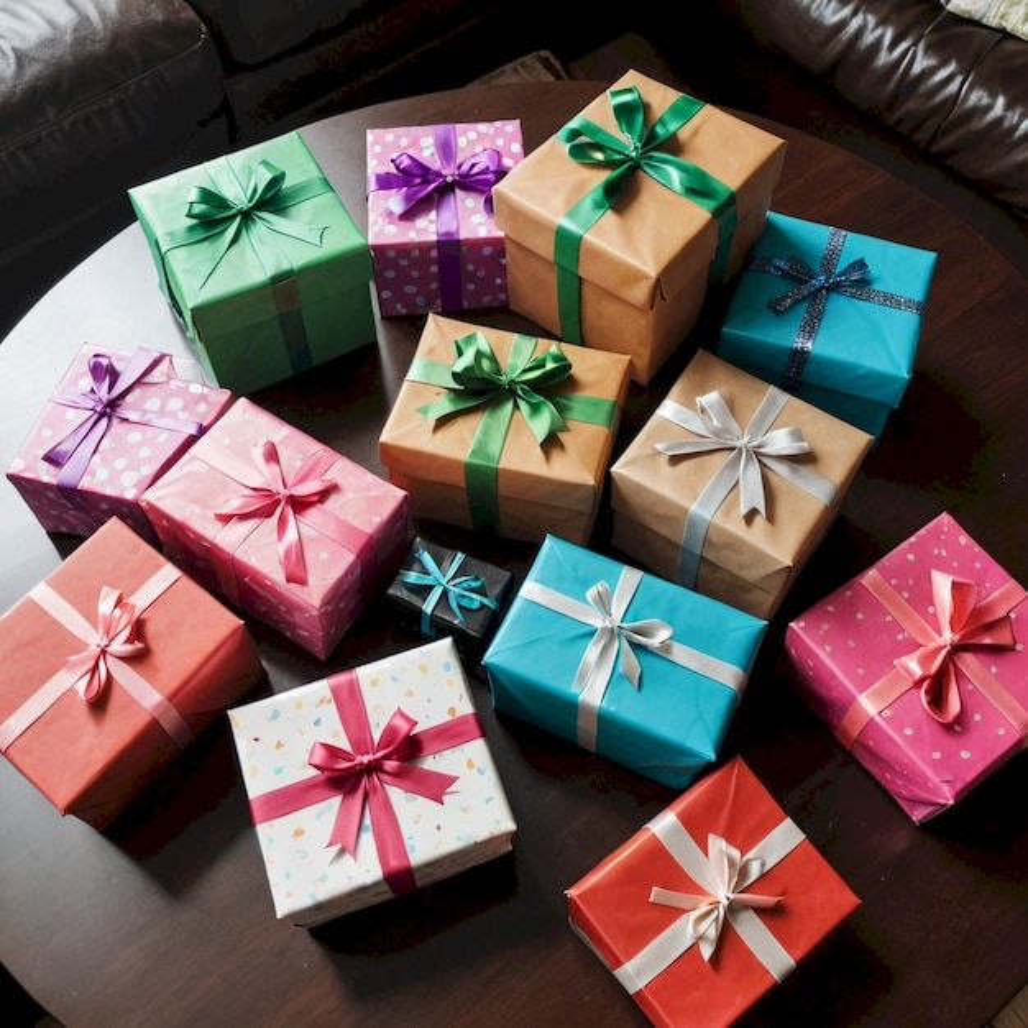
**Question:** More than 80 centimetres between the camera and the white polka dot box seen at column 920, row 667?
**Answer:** Yes.

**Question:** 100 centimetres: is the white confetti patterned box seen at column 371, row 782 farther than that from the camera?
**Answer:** Yes.

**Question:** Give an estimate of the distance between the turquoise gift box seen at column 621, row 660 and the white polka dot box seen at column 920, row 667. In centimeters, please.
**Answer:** 24

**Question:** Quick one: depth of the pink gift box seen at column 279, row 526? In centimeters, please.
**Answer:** 141

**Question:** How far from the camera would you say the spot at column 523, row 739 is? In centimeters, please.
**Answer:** 142

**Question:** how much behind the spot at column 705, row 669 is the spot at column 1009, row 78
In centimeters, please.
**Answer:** 53

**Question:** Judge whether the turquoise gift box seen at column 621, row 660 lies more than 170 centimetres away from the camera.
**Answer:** No.

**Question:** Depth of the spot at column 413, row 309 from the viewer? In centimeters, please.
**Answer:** 163

